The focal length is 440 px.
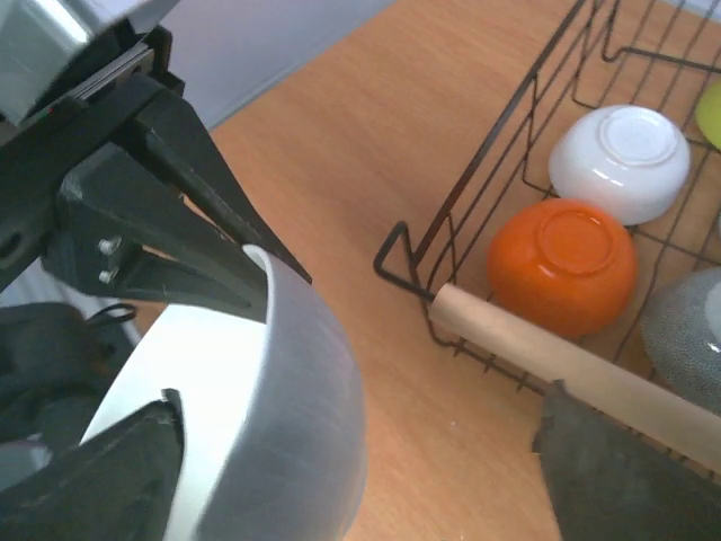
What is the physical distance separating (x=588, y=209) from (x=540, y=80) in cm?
24.4

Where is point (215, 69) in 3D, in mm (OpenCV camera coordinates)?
(-185, -259, 576)

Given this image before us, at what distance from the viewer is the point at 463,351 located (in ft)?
1.241

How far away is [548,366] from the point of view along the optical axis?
7.03 inches

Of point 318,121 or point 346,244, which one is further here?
point 318,121

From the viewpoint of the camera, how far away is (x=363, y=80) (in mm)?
551

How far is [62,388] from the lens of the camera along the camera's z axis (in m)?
0.280

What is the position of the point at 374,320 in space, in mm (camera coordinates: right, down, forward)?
(16, 49, 406)

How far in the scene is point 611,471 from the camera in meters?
0.072

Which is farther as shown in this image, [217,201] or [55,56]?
[217,201]

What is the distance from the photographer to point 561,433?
8.9cm

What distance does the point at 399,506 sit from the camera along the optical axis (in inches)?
13.20

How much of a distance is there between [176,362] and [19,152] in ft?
0.290

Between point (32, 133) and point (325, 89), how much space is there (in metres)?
0.483

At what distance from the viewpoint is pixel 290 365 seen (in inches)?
3.86

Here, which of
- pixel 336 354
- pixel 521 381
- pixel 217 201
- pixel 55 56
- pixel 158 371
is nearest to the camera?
pixel 55 56

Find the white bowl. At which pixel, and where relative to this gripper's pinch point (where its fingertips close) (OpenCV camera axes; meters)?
(283, 428), offset (-0.016, -0.001, -0.005)

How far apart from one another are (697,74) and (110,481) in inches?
24.07
